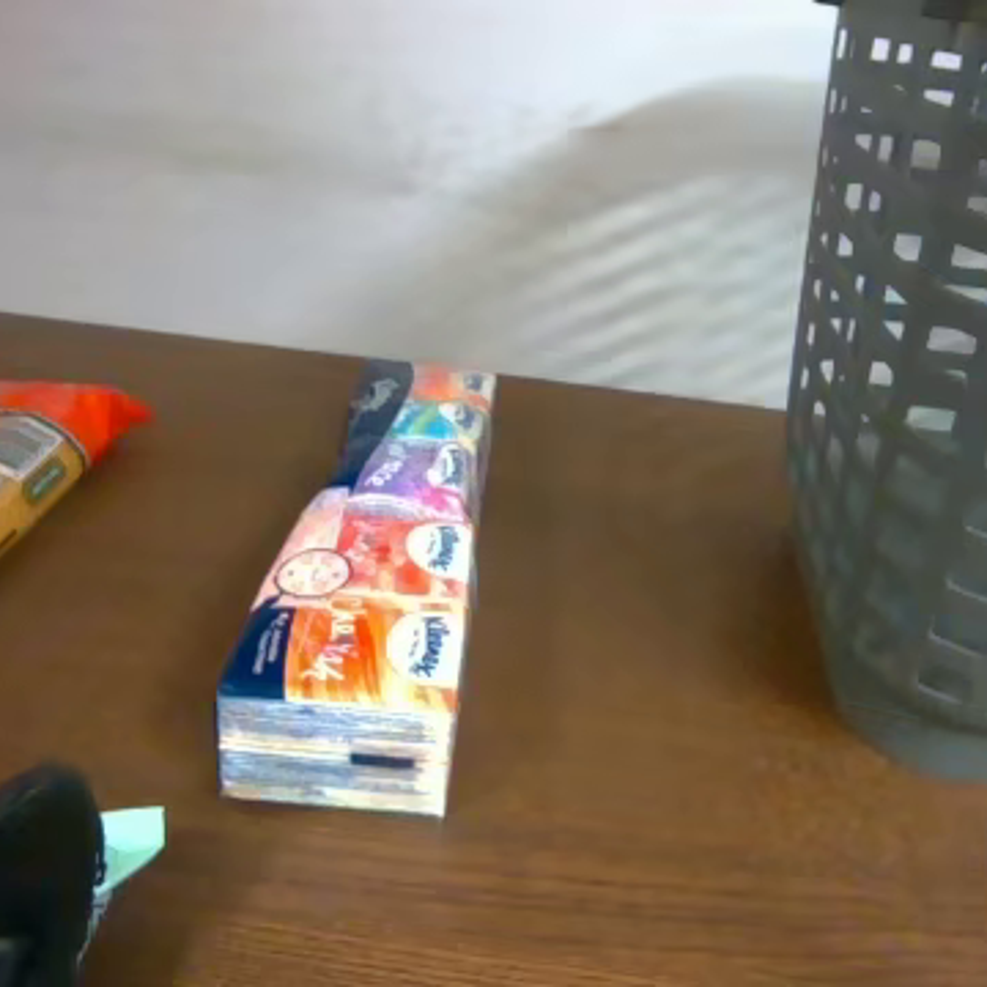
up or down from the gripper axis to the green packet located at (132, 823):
down
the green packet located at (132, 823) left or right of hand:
left
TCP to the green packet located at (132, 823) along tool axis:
10.6 cm
